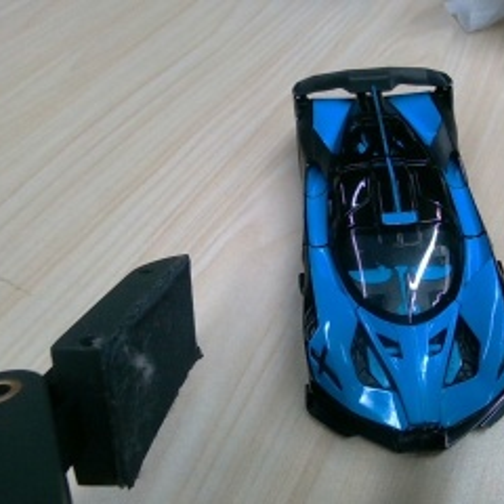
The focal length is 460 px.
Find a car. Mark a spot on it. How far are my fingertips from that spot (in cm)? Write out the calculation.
Where the fingertips would meet: pixel (360, 282), depth ≈ 11.4 cm
Car: pixel (414, 341), depth ≈ 13.7 cm
Forward = object depth - fingertip depth = 13.7 - 11.4 = 2.3 cm
Right of the fingertips ≈ 1.8 cm
Down from the fingertips ≈ 1.9 cm
Distance = √(forward² + right² + down²) = √(2.3² + 1.8² + 1.9²) = 3.5 cm
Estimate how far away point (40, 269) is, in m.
0.185
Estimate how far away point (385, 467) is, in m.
0.138
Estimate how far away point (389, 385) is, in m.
0.133
